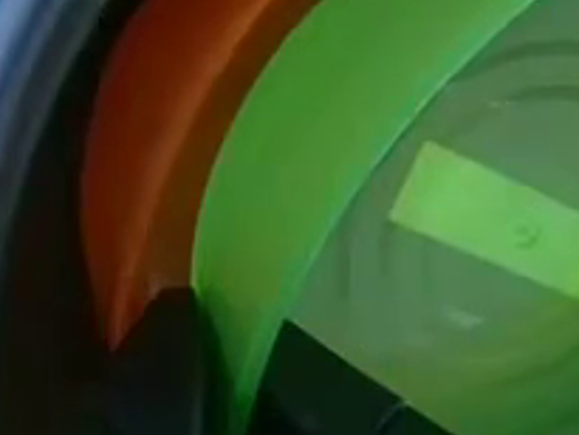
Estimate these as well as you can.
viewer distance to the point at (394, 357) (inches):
5.2
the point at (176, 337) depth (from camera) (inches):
3.5
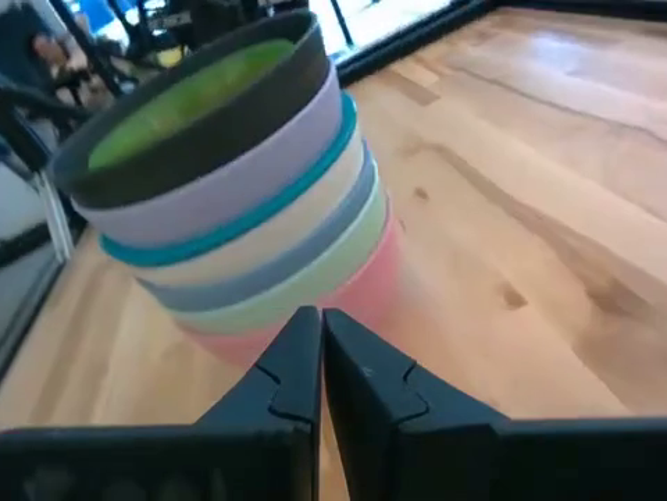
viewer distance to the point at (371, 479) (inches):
2.8
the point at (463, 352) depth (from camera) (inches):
9.9
